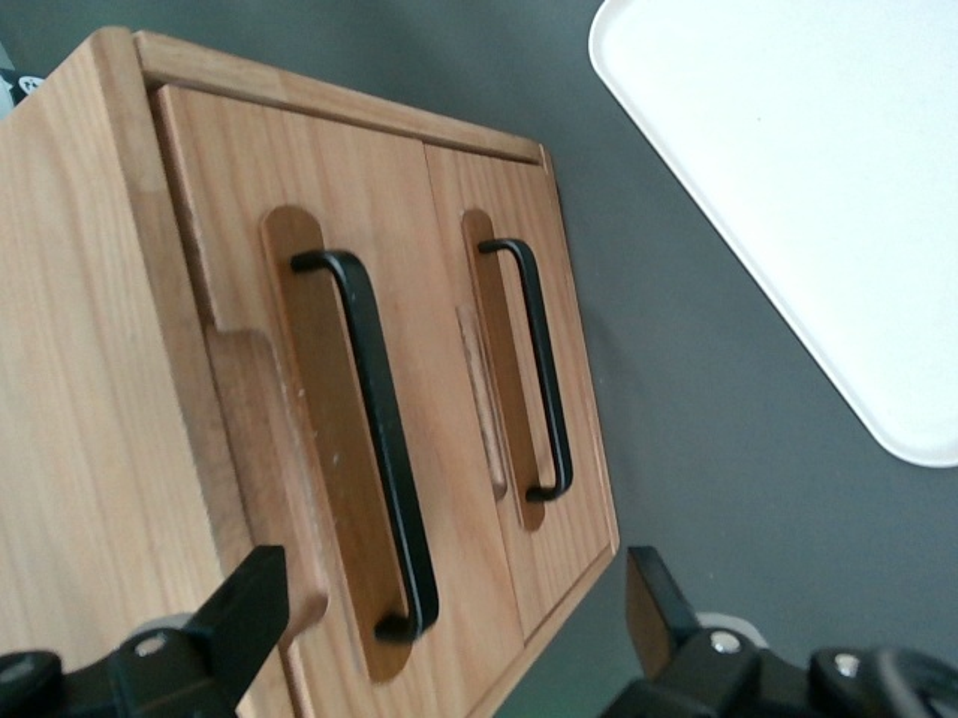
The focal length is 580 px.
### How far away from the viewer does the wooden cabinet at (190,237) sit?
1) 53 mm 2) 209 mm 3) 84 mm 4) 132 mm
2

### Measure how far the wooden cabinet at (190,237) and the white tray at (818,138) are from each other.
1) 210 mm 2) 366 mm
2

